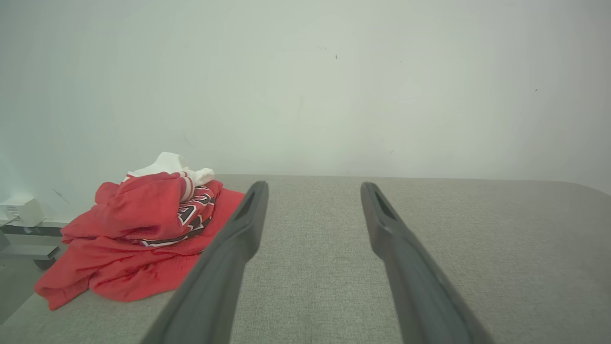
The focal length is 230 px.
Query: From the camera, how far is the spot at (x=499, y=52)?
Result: 577 millimetres
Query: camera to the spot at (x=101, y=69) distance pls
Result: 570 millimetres
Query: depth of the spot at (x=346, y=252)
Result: 295 millimetres
